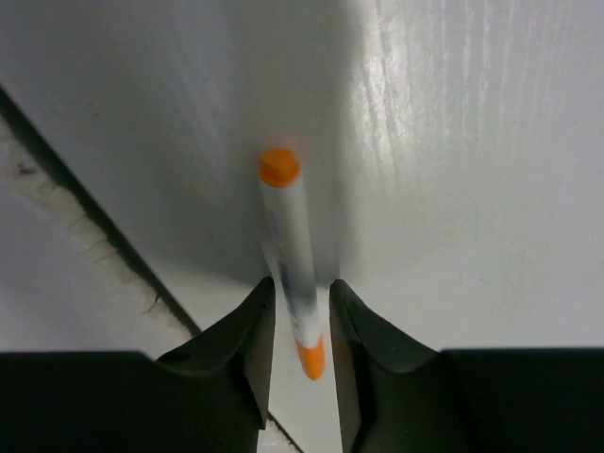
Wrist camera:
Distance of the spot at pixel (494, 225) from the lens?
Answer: It's 0.137 m away.
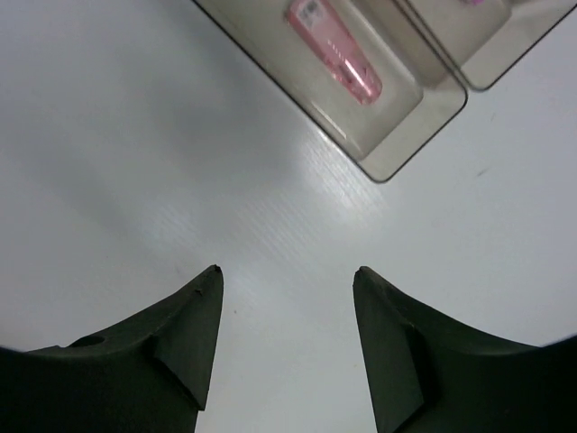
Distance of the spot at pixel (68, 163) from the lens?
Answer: It's 0.265 m away.
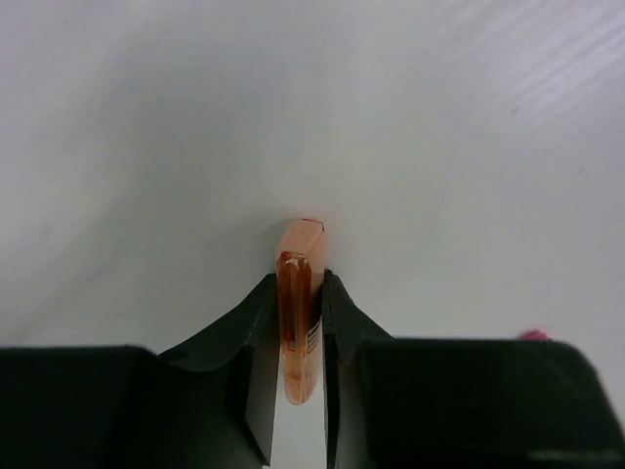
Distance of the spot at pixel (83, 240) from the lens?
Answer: It's 0.141 m away.
